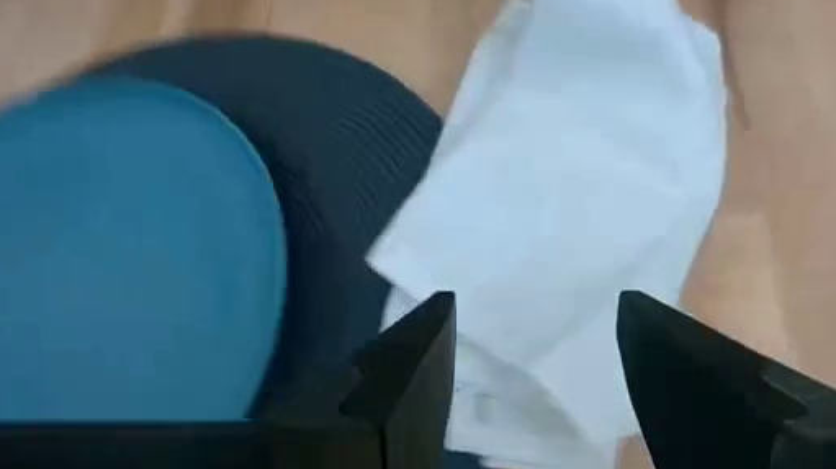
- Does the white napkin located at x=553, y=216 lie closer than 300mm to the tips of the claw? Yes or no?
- Yes.
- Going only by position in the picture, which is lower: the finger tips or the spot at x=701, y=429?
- The spot at x=701, y=429.
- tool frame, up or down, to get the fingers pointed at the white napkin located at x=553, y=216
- Down.
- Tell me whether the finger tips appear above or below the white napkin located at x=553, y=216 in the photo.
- Below.
